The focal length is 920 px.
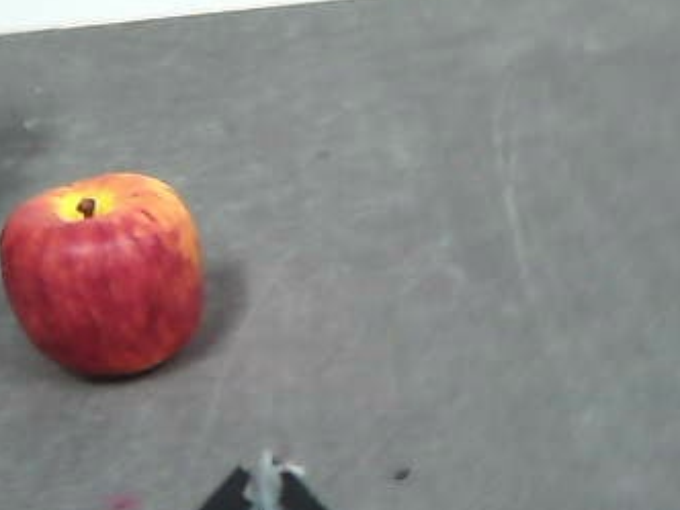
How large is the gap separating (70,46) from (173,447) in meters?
0.459

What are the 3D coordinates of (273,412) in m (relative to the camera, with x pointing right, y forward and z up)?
(-0.023, 0.322, -0.056)

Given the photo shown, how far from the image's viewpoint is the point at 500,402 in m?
0.320

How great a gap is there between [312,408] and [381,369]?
1.29 inches

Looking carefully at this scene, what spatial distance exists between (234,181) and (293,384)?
0.172 m

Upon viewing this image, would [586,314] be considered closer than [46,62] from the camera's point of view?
Yes

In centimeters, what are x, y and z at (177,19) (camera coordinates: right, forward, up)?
(-12.7, 72.3, 18.3)

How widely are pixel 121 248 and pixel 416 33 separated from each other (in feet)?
1.299

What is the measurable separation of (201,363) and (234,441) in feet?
0.155

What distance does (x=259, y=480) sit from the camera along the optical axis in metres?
0.122

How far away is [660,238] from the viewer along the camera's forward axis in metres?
0.405

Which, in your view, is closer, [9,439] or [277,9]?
[9,439]

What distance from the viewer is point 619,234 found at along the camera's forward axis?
0.409 meters

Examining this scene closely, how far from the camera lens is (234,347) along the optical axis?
35.6 centimetres

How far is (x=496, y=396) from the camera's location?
1.059 feet

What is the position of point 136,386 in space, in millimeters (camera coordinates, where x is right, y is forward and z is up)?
(-76, 338, -49)

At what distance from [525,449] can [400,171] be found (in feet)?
0.680

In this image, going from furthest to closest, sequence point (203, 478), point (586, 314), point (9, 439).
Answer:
point (586, 314)
point (9, 439)
point (203, 478)

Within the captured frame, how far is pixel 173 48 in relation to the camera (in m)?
0.668

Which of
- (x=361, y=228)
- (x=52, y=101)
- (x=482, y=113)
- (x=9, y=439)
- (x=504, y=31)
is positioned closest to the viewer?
(x=9, y=439)

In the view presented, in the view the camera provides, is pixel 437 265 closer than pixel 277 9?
Yes

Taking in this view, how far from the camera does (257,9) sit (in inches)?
28.95

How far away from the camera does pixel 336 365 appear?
13.45 inches
